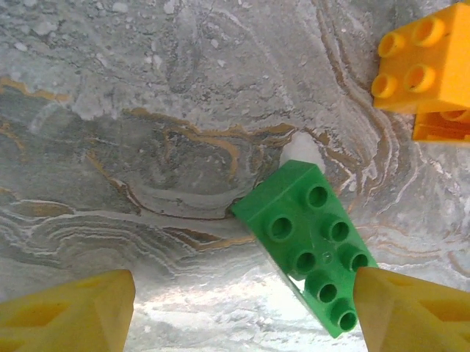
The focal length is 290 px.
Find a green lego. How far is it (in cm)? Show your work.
Position in the image: (294, 213)
Edge pixels: (283, 273), (350, 221)
Span in pixels = √((350 - 283)² + (273 - 221)²) = 85 px
Physical span ≈ 3.0 cm
Distance from the camera = focal length · physical span / span in pixels = 290 · 3.0 / 85 = 10.2 cm
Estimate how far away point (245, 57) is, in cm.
10.5
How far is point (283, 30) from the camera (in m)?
0.11
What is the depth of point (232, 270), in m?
0.12
